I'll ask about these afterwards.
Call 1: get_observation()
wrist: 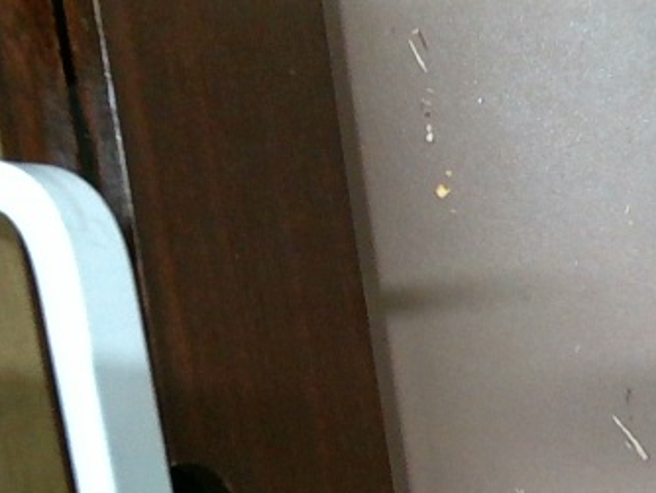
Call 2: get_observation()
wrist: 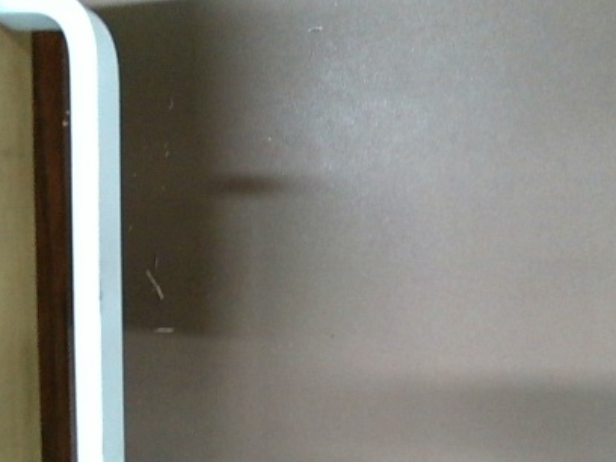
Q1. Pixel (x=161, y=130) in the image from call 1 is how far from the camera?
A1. Approximately 18.2 cm

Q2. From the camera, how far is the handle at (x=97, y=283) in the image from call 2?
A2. Approximately 14.4 cm

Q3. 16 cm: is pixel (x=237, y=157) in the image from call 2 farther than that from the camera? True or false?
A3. True

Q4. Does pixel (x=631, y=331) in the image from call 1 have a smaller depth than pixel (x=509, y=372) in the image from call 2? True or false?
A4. True

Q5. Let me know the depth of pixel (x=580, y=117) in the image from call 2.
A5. Approximately 25.7 cm

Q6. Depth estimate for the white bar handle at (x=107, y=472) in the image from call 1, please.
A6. Approximately 12.1 cm

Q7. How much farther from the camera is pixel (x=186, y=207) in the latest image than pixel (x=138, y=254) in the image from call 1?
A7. 12.9 cm

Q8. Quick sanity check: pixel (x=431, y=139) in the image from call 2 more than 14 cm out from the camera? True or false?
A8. True

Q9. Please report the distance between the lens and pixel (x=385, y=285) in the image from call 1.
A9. Approximately 26.3 cm

